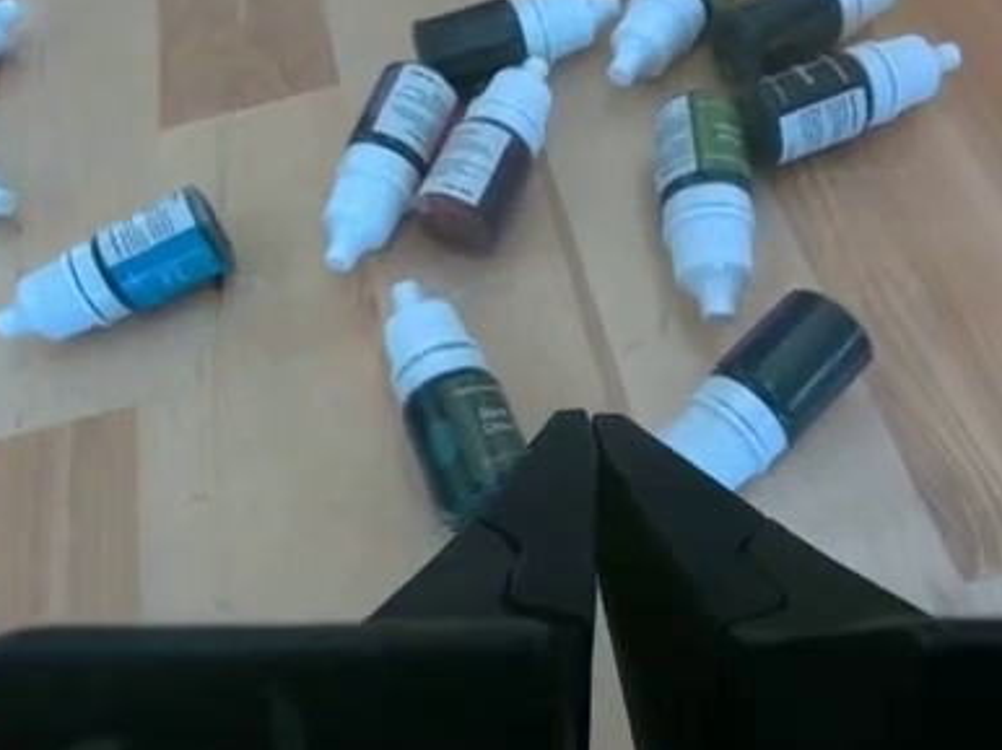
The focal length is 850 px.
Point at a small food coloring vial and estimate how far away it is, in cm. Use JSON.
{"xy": [798, 359], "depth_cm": 14.3}
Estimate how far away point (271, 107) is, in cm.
20.9
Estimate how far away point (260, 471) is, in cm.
16.2
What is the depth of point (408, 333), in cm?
15.6
